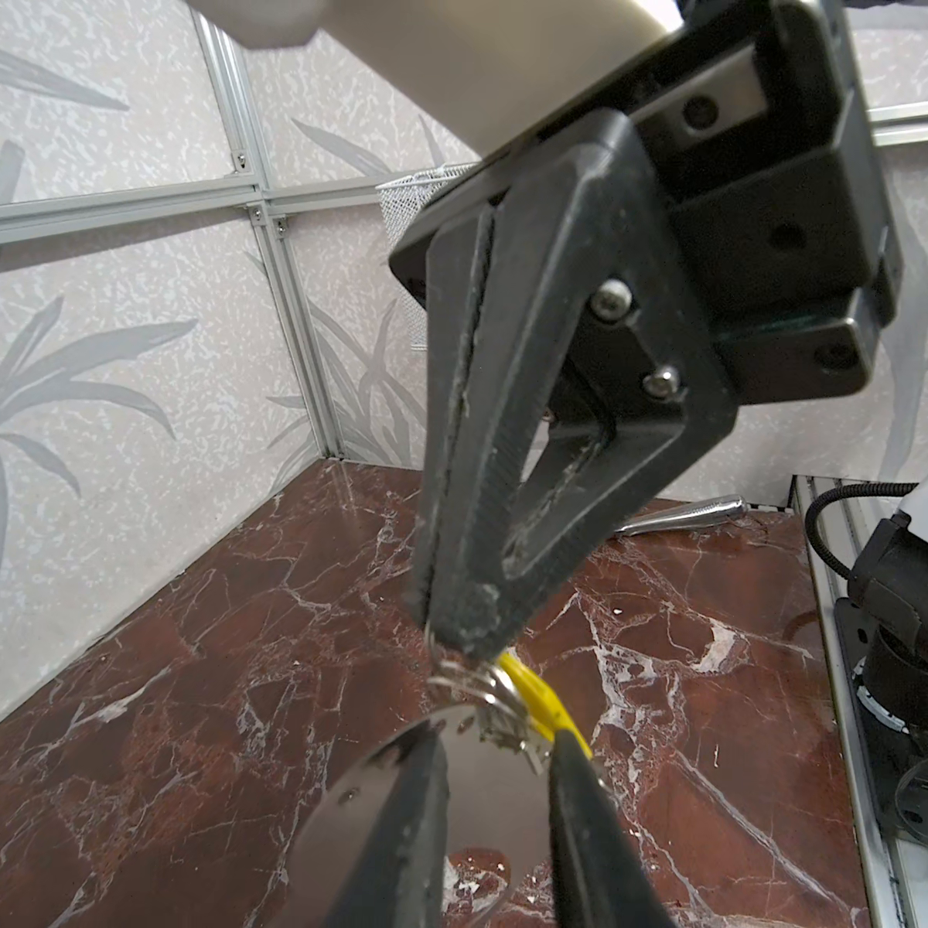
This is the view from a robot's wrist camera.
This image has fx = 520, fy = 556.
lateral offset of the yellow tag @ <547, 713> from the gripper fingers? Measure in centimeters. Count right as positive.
+1.1

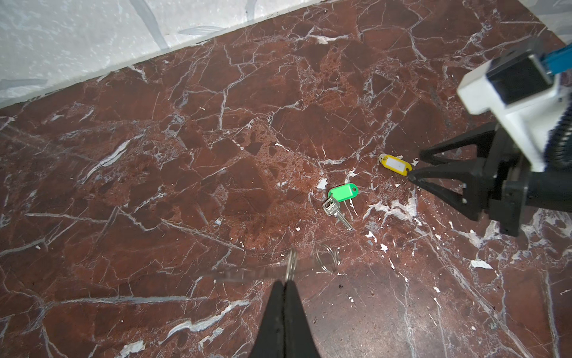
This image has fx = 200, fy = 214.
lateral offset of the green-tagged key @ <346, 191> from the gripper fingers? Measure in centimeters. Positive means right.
+10.1

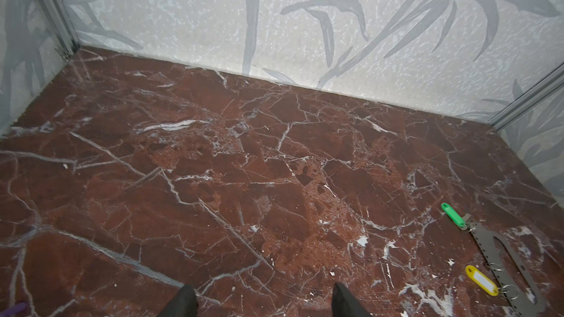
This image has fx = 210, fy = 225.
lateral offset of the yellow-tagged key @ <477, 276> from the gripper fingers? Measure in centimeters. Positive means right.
+34.8

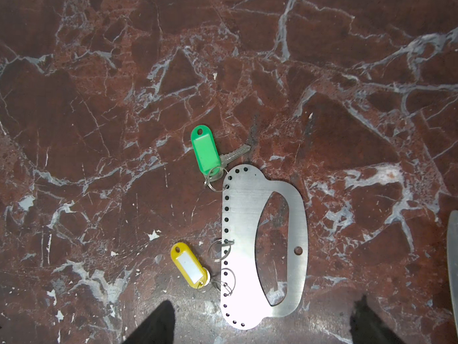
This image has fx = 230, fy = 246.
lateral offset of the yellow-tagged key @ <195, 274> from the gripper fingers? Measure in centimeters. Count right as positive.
-6.2

